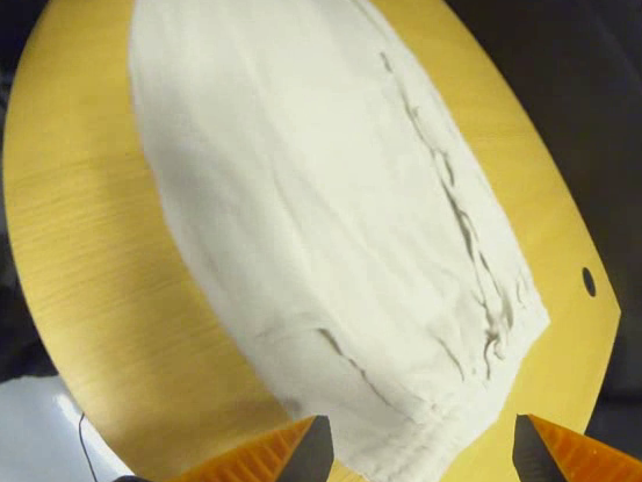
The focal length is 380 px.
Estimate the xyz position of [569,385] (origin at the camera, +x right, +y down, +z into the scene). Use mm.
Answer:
(279, 193, 331)

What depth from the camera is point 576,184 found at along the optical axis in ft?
1.90

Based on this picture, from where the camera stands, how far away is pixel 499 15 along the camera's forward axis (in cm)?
54.6

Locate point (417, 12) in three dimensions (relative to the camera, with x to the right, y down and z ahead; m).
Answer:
(0.126, -0.438, 0.500)

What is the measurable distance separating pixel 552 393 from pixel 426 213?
0.847ft

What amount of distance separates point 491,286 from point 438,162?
14.5 cm

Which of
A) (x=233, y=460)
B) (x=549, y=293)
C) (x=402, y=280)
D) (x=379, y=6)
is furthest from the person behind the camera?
(x=379, y=6)

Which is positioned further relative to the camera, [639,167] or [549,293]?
[639,167]

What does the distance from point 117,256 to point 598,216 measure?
74.7 centimetres

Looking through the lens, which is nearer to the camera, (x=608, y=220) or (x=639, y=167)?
(x=639, y=167)

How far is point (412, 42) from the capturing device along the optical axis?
0.43 m

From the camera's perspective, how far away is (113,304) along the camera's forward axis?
6.04 inches

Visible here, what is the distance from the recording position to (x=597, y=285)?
503 millimetres

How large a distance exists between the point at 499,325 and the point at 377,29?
40.0 cm

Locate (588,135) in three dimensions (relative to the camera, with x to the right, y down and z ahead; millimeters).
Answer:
(464, -233, 521)

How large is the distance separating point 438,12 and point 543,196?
0.45 meters

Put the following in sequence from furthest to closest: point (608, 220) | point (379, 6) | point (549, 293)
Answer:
point (608, 220), point (379, 6), point (549, 293)

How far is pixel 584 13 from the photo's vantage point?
40.6cm

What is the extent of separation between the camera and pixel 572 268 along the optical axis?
45.1 centimetres

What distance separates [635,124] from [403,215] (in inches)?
20.73

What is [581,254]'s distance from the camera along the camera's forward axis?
0.49 m

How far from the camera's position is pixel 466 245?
0.31 metres
